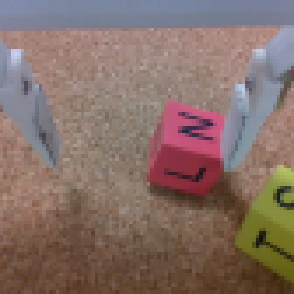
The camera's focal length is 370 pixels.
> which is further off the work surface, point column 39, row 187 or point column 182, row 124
point column 182, row 124
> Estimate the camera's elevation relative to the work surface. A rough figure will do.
17cm
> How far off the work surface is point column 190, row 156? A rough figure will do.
3cm
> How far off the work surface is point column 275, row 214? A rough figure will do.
3cm
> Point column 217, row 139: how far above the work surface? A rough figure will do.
4cm
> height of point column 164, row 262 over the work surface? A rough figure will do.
0cm
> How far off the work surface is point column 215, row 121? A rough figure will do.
4cm
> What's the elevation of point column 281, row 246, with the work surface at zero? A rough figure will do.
2cm
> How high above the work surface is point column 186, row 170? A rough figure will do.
2cm
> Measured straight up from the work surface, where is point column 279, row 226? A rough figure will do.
3cm
